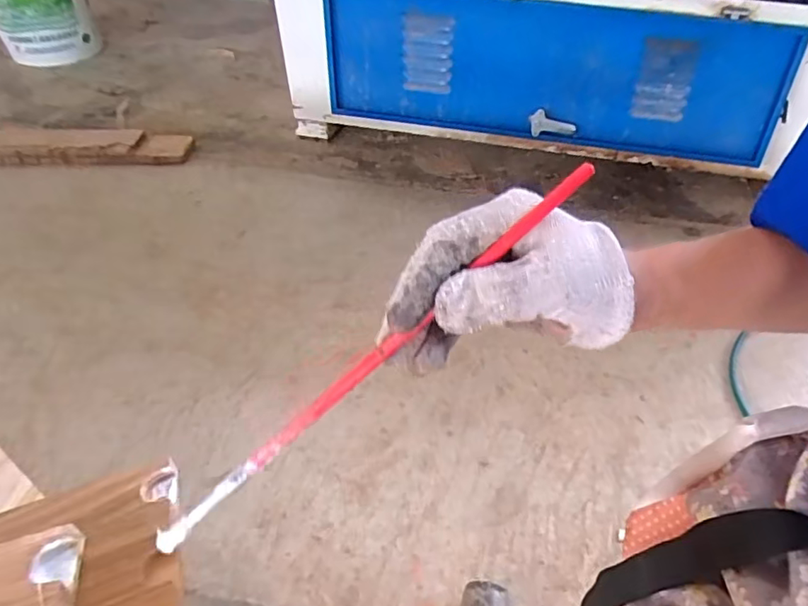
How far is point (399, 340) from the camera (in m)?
0.24
